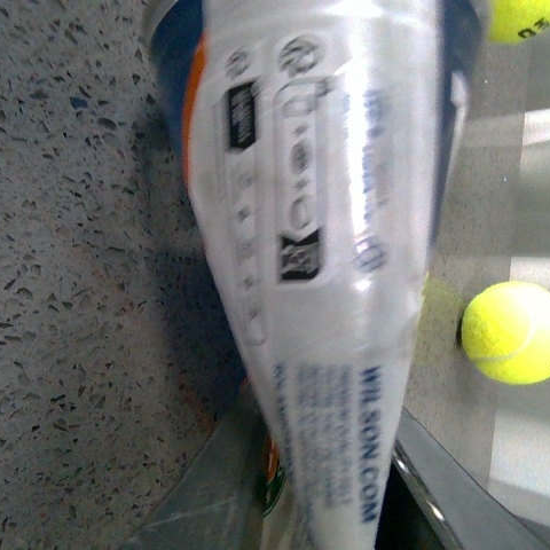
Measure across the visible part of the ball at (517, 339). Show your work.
Real size ≈ 6.5 cm
Edge pixels: (517, 282), (517, 384)
Apparent size = 384 - 282 = 102 px
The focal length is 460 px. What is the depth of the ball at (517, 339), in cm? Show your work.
Depth = focal length * real size / apparent size = 460 * 6.5 / 102 = 29.3 cm
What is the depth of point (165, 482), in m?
0.129
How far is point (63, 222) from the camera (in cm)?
10.3
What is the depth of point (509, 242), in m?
0.411
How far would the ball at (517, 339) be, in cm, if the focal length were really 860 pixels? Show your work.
Depth = focal length * real size / apparent size = 860 * 6.5 / 102 = 54.8 cm
